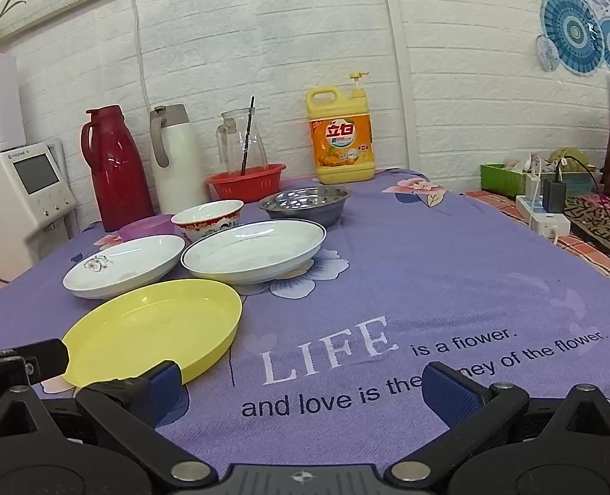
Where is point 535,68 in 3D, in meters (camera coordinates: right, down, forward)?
(0.711, -0.569, 0.908)

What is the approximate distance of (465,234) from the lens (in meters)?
0.453

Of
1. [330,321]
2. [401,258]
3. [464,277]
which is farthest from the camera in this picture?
[401,258]

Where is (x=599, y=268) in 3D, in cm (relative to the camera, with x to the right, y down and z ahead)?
(45.7, 2.4, 45.0)

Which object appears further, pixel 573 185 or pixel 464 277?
pixel 573 185

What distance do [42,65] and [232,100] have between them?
2.006ft

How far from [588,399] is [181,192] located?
2.783 ft

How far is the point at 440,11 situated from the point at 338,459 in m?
1.092

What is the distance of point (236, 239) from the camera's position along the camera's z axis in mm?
513

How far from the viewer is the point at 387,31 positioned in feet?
2.854

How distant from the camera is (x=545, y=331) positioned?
0.243 meters

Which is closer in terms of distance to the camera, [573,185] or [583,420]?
[583,420]

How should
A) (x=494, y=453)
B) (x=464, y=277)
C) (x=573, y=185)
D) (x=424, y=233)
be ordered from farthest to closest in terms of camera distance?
(x=573, y=185) > (x=424, y=233) > (x=464, y=277) > (x=494, y=453)

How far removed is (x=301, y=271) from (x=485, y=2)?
3.347 feet

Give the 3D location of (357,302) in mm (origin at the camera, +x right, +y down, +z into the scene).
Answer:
(47, 49, 333)

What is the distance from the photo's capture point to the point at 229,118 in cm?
79.2

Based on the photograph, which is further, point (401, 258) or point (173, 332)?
point (401, 258)

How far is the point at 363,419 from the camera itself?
20.1cm

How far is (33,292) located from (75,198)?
1.857ft

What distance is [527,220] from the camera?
0.690 m

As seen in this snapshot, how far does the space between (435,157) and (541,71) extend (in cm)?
49.1

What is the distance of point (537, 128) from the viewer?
972 millimetres

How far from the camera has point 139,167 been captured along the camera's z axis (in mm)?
833
